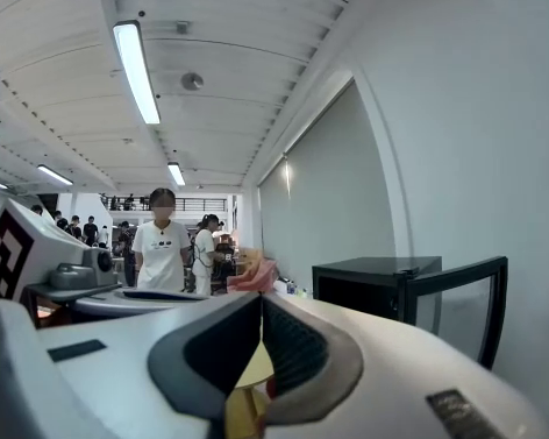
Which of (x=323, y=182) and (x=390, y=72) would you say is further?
(x=323, y=182)

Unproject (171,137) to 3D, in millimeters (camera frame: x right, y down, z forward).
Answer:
(-1673, -1315, 2404)

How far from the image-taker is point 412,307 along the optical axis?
315 millimetres

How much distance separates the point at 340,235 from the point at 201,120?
2.33 meters

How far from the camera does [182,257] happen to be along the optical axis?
1.23 meters

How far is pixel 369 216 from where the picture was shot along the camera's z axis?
4.169ft

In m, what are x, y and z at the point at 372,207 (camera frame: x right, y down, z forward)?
(0.743, -0.080, 1.234)

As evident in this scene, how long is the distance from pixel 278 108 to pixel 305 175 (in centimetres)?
99.2

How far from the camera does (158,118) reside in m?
1.49

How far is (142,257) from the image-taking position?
106.2cm

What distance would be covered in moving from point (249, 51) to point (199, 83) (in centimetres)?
58.4

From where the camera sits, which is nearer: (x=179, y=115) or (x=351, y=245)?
(x=351, y=245)

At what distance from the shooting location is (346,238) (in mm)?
1528

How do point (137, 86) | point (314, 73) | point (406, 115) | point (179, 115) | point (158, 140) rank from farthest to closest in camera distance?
point (158, 140), point (179, 115), point (314, 73), point (137, 86), point (406, 115)

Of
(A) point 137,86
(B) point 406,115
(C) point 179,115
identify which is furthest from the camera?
(C) point 179,115

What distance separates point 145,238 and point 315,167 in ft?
5.92

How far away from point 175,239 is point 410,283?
1.32m

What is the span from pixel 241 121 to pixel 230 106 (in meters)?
0.35

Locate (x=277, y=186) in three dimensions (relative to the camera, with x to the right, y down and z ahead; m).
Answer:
(0.054, -0.589, 3.120)

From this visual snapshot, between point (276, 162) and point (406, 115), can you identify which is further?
point (276, 162)

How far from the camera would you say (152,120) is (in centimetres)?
149.1

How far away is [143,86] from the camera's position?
1.04 meters

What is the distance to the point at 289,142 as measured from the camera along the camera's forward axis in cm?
247.0
